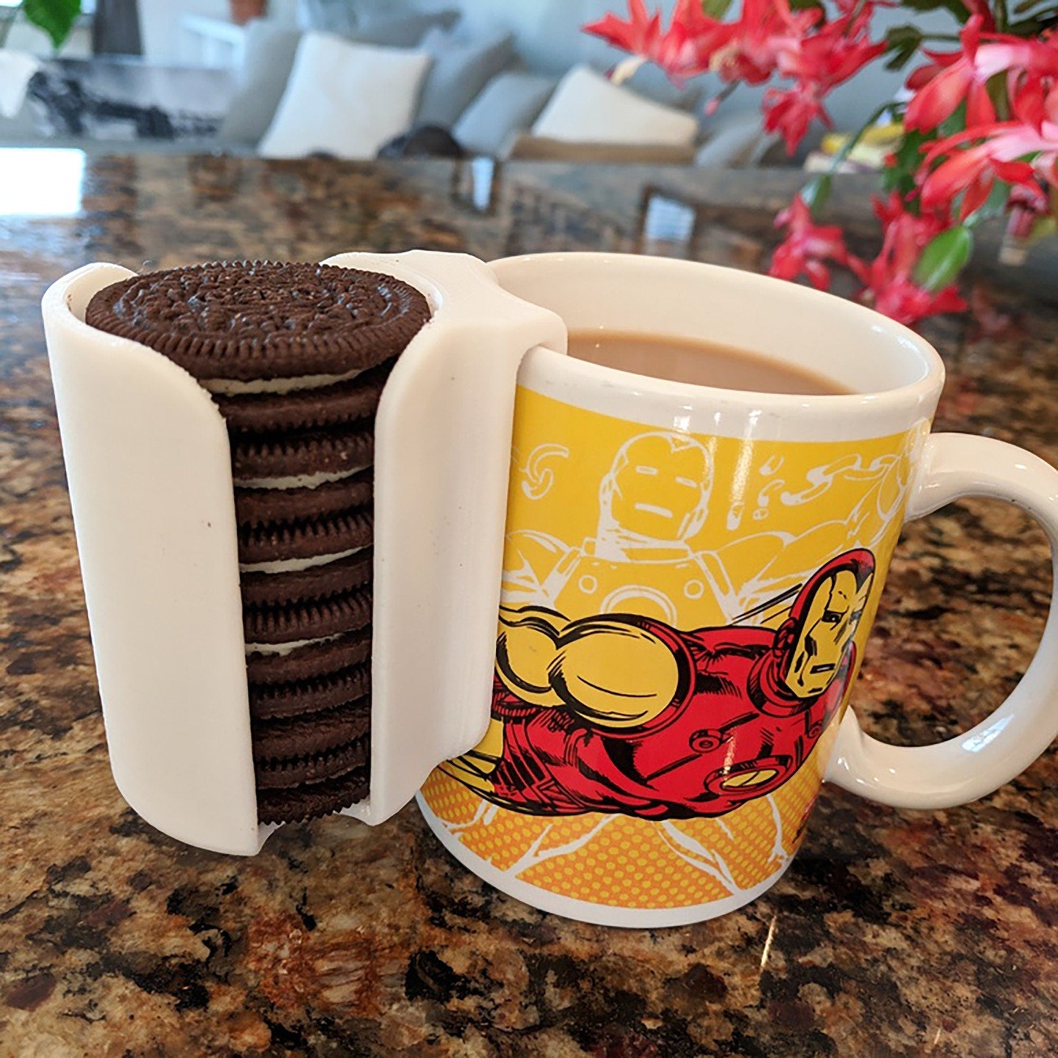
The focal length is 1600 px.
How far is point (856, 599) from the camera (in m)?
0.246
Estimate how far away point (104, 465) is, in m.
0.213
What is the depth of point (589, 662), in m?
0.240
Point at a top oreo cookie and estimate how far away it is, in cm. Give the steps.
Position in the image: (262, 318)
Edges: (88, 312), (424, 322)
Span in pixels = sqrt((424 - 88)^2 + (322 - 312)^2) = 336 px
Actual span ≈ 4.5 cm
Depth = focal length * actual span / span in pixels = 1600 * 4.5 / 336 = 21.4 cm
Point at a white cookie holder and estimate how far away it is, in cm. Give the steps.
Position in the image: (195, 547)
Edges: (111, 767), (496, 285)
Span in pixels = sqrt((496 - 111)^2 + (767 - 285)^2) = 617 px
Actual span ≈ 8.7 cm
Depth = focal length * actual span / span in pixels = 1600 * 8.7 / 617 = 22.6 cm
